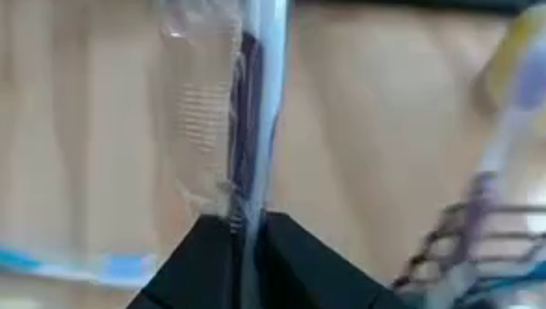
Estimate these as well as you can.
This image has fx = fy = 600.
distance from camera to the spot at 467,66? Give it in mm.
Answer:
577 millimeters
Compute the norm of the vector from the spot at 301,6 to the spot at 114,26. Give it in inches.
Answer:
7.2 inches
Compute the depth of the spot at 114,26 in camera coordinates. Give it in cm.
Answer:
49.3 centimeters
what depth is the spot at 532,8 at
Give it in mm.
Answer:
487 millimeters
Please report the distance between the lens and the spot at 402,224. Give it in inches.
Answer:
16.8 inches
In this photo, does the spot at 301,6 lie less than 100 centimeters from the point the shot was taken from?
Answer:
yes
